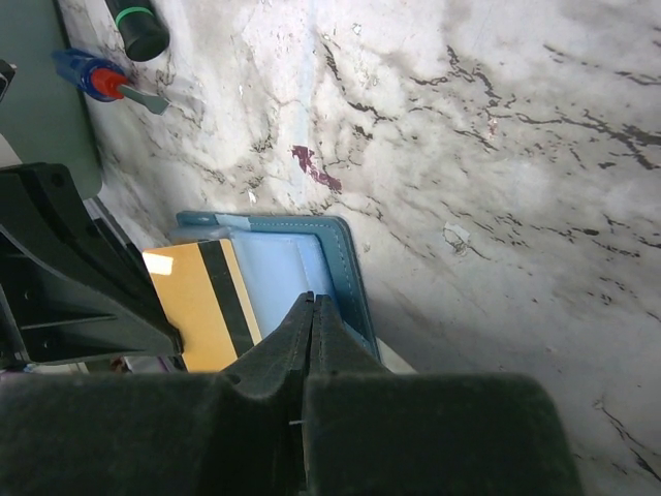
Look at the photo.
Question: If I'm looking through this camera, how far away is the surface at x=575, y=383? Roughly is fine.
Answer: Somewhere near 9 cm.

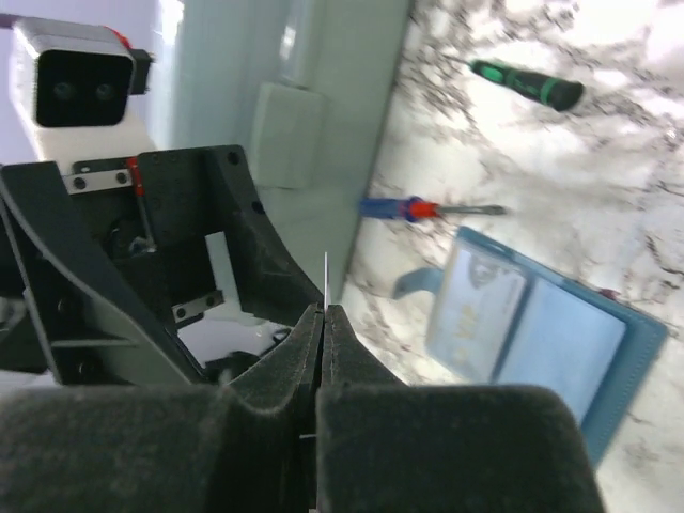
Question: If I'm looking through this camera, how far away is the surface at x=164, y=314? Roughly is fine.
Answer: Somewhere near 22 cm.

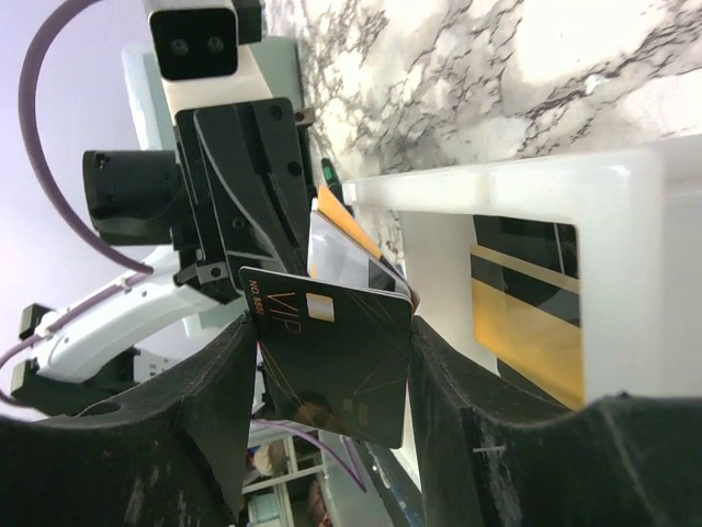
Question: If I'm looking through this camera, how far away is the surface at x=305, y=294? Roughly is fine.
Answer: Somewhere near 13 cm.

